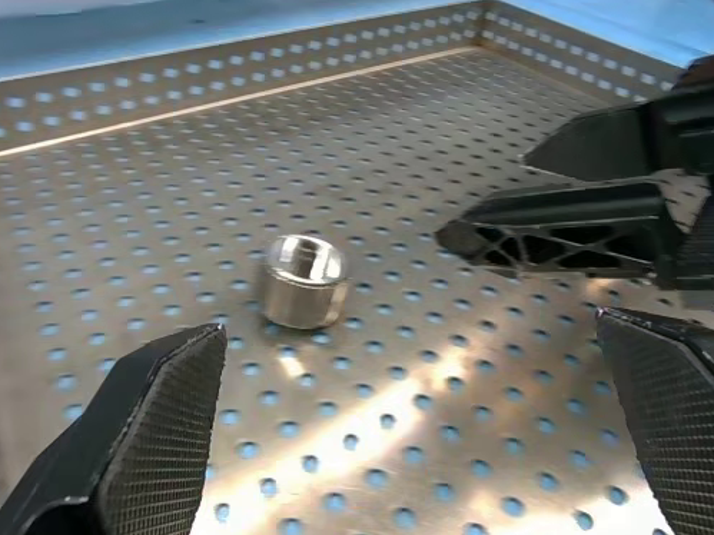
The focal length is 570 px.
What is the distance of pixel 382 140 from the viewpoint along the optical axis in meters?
0.361

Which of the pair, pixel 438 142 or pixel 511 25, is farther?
pixel 511 25

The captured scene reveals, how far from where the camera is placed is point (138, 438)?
0.226 feet

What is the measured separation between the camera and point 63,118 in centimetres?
35.7

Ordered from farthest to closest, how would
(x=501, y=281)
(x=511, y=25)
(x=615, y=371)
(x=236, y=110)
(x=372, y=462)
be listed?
(x=511, y=25)
(x=236, y=110)
(x=501, y=281)
(x=372, y=462)
(x=615, y=371)

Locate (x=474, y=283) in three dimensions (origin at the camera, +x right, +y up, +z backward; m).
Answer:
(0.054, -0.007, -0.259)

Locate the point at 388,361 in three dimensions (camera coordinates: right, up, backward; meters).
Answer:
(0.013, -0.037, -0.224)

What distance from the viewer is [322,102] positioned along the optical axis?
15.91 inches

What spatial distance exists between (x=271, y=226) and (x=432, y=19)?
0.919 ft

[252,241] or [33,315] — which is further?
[252,241]

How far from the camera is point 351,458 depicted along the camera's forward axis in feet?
0.626

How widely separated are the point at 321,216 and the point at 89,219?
0.120m

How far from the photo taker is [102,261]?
0.270 m

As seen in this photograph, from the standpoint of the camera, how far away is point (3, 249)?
10.78 inches

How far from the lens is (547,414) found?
0.206m

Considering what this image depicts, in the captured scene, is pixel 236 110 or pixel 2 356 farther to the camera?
pixel 236 110

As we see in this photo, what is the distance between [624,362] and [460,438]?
0.360ft

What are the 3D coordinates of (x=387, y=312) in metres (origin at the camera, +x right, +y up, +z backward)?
(0.013, -0.019, -0.247)

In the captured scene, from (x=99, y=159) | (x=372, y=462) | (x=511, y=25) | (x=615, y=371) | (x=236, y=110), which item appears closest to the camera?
(x=615, y=371)

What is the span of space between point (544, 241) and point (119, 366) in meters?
0.153

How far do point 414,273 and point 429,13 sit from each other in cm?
30.1

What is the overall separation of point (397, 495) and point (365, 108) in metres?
0.283

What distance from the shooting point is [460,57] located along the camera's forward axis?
46.9 centimetres
